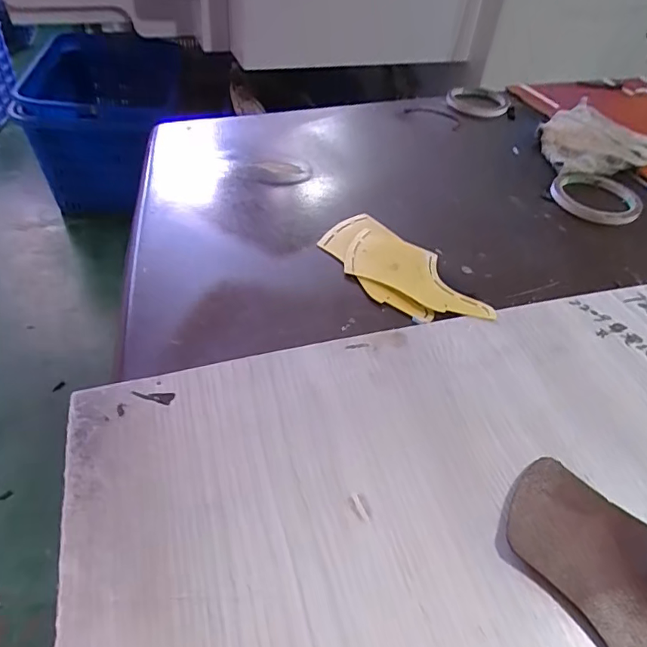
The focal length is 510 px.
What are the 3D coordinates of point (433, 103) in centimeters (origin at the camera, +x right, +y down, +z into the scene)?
(16.0, -31.9, 73.7)

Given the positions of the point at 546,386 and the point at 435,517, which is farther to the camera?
the point at 546,386

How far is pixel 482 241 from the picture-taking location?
1.617ft

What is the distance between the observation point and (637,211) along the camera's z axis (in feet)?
1.804

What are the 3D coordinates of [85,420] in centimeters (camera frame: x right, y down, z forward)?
(-14.5, 5.9, 31.2)

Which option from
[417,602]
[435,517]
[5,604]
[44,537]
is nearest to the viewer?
[417,602]

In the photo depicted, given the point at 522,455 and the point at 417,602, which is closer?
the point at 417,602

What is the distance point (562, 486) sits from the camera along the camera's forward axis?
29.4cm

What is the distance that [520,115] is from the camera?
2.399 ft

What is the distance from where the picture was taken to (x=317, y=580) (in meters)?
0.255

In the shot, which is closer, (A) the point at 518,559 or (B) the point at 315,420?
(A) the point at 518,559

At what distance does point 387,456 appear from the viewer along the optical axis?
305 millimetres

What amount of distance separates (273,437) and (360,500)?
62mm

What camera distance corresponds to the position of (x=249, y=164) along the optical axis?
57.9cm

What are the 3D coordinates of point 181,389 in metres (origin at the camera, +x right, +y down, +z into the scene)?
(-0.092, 0.043, 0.330)

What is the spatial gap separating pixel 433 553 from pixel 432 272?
0.796ft

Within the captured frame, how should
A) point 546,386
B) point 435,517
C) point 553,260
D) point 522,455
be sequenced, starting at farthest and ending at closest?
point 553,260, point 546,386, point 522,455, point 435,517

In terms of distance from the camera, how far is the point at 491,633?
0.784 ft

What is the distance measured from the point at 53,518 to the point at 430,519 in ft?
3.592

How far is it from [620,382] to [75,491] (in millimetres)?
364

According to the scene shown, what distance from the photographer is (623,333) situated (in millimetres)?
400

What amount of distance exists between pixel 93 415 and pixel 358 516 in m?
0.172

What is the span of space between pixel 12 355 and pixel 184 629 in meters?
1.520
